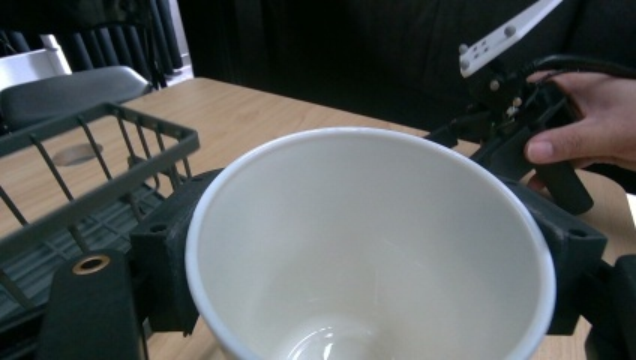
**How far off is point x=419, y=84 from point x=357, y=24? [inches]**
13

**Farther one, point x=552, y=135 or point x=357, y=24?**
point x=357, y=24

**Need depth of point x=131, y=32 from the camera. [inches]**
78

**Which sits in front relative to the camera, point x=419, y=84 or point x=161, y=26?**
point x=419, y=84

